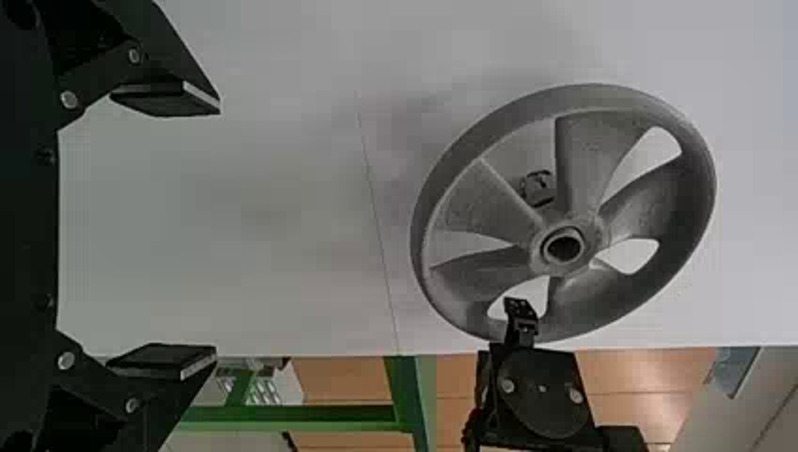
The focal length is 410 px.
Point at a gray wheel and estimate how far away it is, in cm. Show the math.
Location: (556, 236)
Opposite edges: (419, 283), (702, 141)
Span in the image = √((702 - 419)² + (283 - 141)²) = 317 px
True span ≈ 26.1 cm
Distance = focal length · true span / span in the image = 410 · 26.1 / 317 = 33.8 cm
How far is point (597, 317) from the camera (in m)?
0.464
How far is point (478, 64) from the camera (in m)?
0.402
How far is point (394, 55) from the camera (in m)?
0.403
